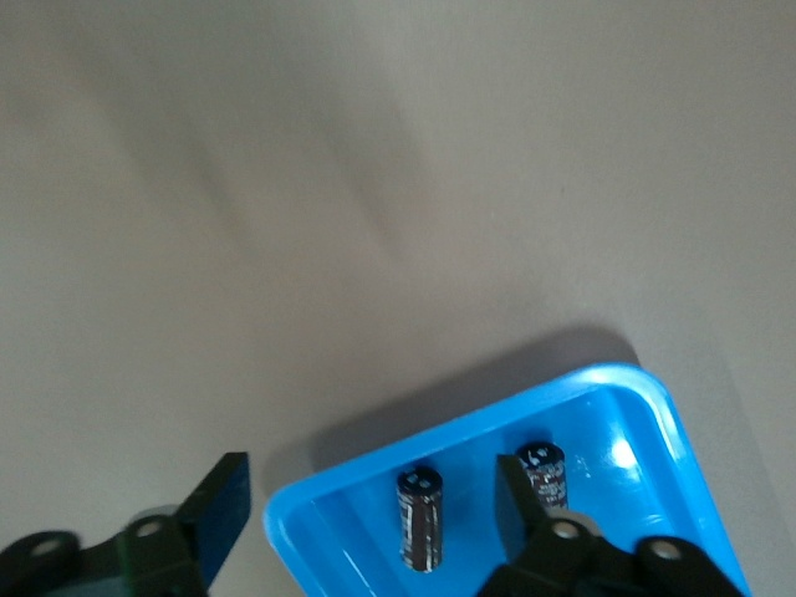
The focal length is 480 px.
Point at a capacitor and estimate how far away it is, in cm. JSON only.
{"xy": [418, 484], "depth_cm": 30.2}
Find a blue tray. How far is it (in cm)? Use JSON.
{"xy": [634, 478], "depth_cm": 31.0}
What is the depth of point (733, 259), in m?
0.27
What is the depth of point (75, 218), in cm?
29.3
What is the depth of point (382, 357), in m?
0.30
